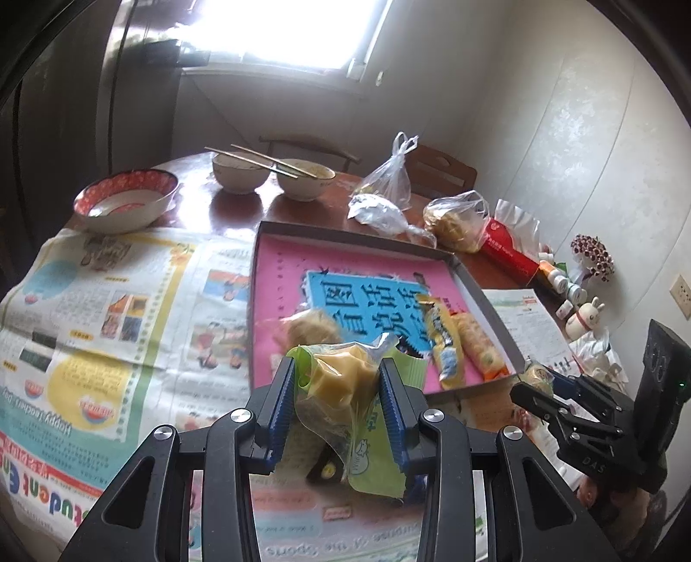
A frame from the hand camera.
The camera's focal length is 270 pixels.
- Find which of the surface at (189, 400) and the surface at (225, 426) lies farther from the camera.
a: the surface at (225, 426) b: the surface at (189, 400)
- b
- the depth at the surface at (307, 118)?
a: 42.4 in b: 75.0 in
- a
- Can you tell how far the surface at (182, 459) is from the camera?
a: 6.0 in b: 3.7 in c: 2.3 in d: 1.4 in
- c
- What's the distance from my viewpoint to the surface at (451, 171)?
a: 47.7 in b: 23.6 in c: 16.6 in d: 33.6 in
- a
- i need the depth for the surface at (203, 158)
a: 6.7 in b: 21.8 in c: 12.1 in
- b
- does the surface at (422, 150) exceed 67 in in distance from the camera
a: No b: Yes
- a
